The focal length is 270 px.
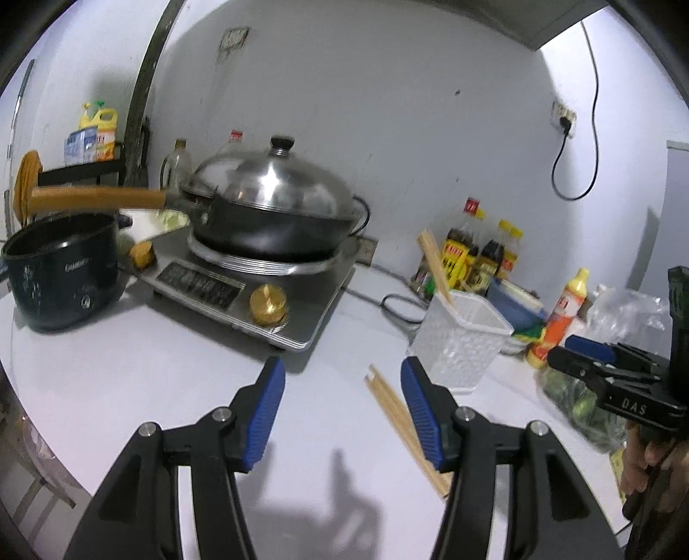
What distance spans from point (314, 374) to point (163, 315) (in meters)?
0.242

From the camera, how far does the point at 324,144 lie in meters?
0.610

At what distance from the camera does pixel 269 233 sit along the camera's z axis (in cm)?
32.0

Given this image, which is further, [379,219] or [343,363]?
[379,219]

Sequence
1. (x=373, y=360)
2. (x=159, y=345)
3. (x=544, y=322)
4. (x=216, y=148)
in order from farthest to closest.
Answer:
(x=216, y=148) > (x=544, y=322) > (x=373, y=360) > (x=159, y=345)

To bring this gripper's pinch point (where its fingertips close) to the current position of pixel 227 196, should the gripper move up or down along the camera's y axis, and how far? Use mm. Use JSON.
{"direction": "up", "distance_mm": 157}

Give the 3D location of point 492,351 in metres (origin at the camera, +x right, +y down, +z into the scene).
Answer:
(0.206, 0.078, 0.311)

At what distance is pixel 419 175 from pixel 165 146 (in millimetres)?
841

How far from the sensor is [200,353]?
0.965 feet

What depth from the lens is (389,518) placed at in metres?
0.170

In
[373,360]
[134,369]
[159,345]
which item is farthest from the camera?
[373,360]

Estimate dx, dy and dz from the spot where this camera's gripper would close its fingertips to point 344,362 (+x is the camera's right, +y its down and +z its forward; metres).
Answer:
(0.005, 0.060, 0.223)

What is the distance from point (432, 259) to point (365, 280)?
0.953 ft

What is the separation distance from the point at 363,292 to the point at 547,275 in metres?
0.585

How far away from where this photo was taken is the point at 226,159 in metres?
0.324

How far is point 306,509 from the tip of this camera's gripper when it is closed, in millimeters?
155

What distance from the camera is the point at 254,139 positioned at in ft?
2.056

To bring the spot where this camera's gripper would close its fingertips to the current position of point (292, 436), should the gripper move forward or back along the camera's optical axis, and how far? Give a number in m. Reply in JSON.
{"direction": "forward", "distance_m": 0.104}

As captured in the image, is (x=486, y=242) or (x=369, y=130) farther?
(x=486, y=242)

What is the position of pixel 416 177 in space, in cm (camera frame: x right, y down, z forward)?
(19.1, -29.4, 60.7)

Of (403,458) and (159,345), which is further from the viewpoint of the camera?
(159,345)

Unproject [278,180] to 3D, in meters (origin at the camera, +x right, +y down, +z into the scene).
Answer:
(-0.084, -0.151, 0.324)

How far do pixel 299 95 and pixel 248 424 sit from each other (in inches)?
29.77

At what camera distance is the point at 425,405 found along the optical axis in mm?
85

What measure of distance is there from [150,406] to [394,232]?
64.5 centimetres

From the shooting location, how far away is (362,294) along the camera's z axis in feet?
1.832

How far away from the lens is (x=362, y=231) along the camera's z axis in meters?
0.690
